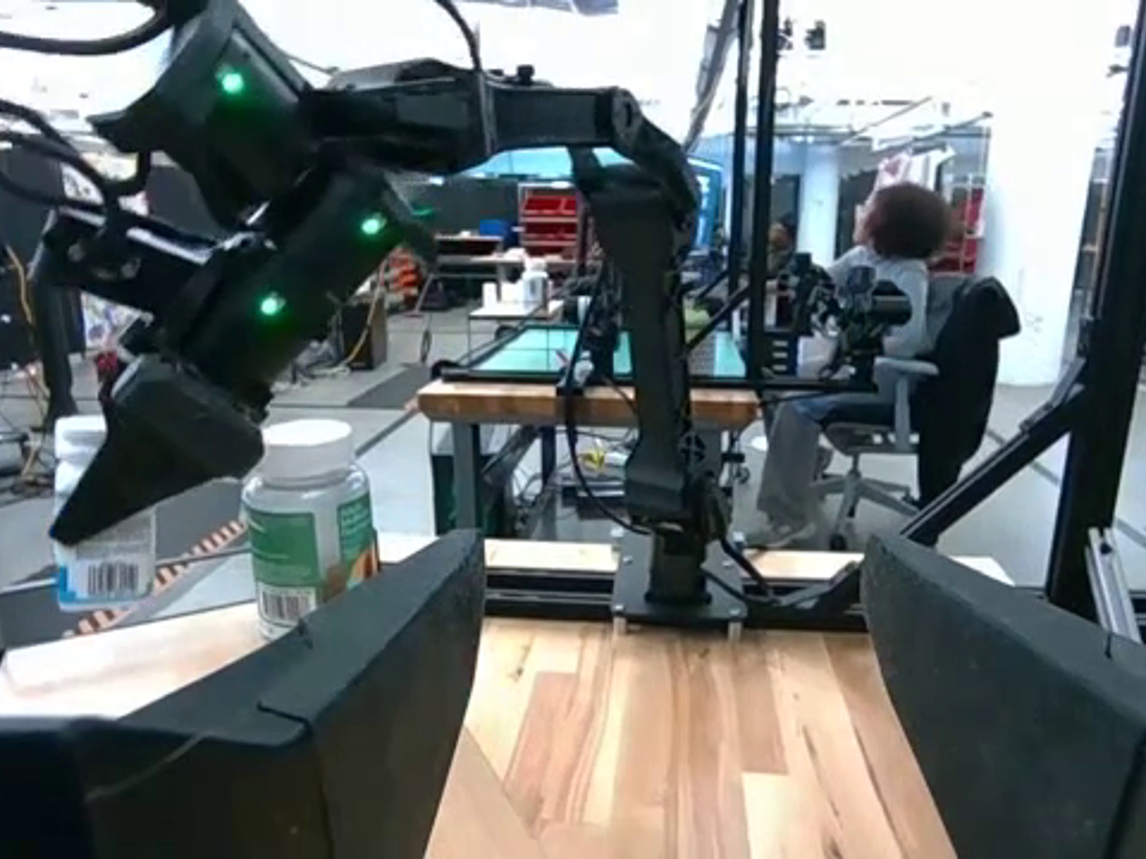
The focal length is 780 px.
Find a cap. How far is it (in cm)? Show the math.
Pixel: (309, 445)
Endpoints: (267, 452), (355, 445)
Span in pixels = √((355 - 267)² + (452 - 445)²) = 88 px
Actual span ≈ 4.4 cm
Distance from the camera = focal length × actual span / span in pixels = 780 × 4.4 / 88 = 39.0 cm
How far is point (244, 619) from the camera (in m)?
0.45
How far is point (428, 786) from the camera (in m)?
0.09
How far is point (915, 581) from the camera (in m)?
0.09
